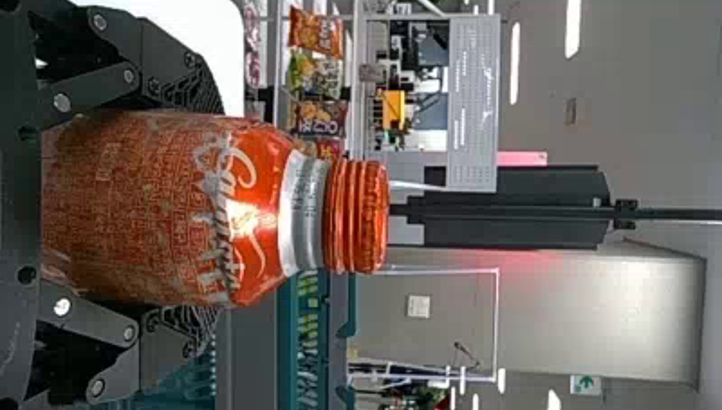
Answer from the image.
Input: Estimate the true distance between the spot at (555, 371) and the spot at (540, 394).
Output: approx. 2713 mm
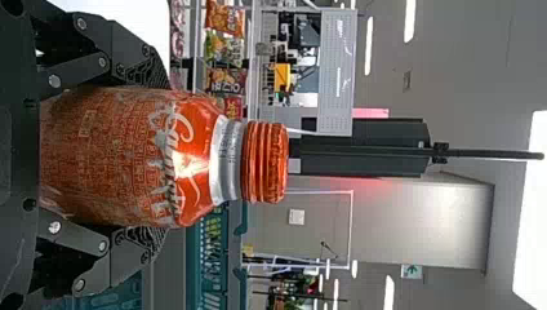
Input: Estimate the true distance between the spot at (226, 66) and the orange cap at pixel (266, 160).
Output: approx. 1501 mm
